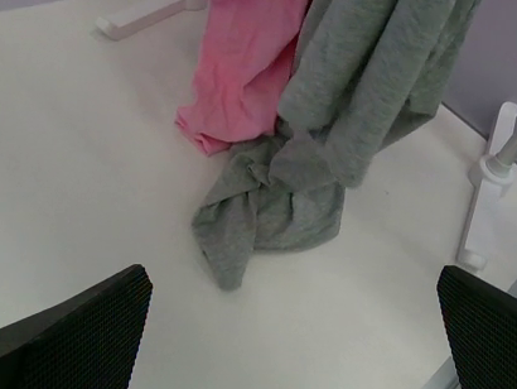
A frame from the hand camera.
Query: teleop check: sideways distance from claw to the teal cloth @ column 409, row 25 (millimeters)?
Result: 75 right
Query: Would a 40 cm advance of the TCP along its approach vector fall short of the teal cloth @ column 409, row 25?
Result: no
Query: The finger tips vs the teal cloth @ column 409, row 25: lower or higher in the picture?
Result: lower
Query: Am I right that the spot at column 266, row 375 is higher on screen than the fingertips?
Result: no
